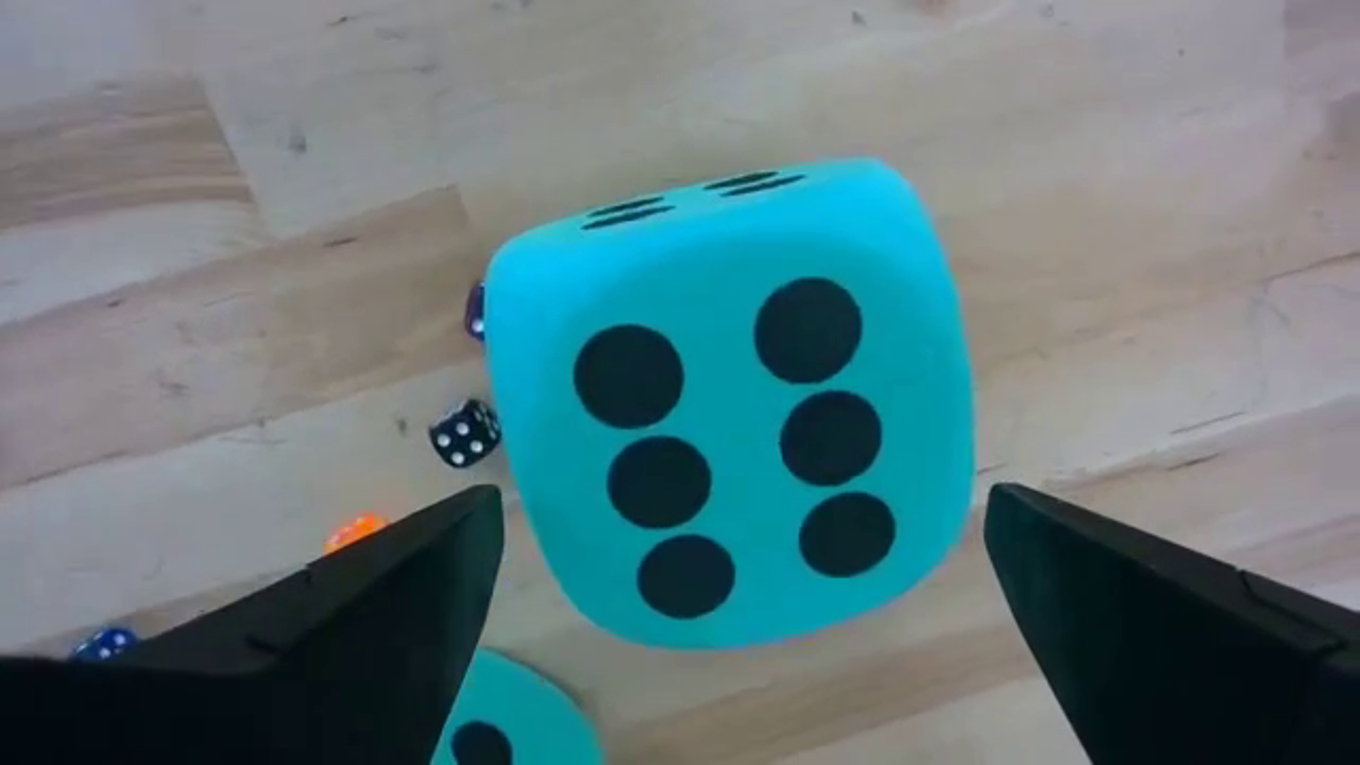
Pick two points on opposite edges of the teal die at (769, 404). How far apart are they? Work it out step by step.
Physical size: about 7.5 cm
Edge pixels: (510, 462), (968, 360)
Size in pixels = sqrt((968 - 510)^2 + (462 - 360)^2) = 469 px
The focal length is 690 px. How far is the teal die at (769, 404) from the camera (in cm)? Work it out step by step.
Depth = focal length * physical size / size in pixels = 690 * 7.5 / 469 = 11.0 cm
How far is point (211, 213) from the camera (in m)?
0.170
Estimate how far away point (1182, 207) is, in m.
0.188
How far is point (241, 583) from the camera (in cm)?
20.3
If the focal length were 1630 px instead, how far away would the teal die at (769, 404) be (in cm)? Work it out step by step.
Depth = focal length * physical size / size in pixels = 1630 * 7.5 / 469 = 26.1 cm
